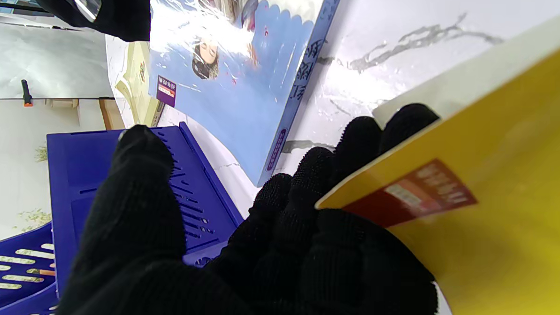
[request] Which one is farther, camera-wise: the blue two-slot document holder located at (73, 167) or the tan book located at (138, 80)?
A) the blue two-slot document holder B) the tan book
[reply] B)
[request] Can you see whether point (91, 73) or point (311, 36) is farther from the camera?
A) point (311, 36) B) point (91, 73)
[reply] B)
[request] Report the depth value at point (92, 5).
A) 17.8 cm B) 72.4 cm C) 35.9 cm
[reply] A)
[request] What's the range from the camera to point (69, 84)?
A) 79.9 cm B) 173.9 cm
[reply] B)
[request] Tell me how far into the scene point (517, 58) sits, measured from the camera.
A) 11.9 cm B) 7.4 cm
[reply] B)
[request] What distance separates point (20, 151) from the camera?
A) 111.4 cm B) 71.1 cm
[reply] B)
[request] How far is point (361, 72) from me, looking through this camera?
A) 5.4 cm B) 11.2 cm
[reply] B)
